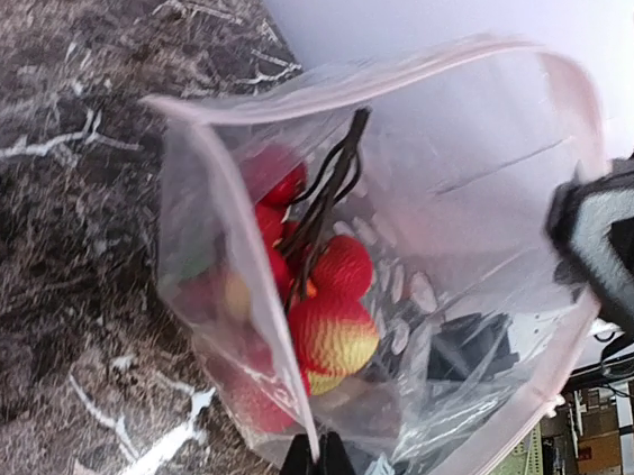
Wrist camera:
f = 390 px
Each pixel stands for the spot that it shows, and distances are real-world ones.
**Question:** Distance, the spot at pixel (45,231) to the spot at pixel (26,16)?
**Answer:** 20.0cm

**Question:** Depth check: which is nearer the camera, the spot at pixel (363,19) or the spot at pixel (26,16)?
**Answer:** the spot at pixel (26,16)

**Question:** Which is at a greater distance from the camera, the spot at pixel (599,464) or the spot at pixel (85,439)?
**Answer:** the spot at pixel (599,464)

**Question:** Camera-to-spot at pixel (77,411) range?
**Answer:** 18.5cm

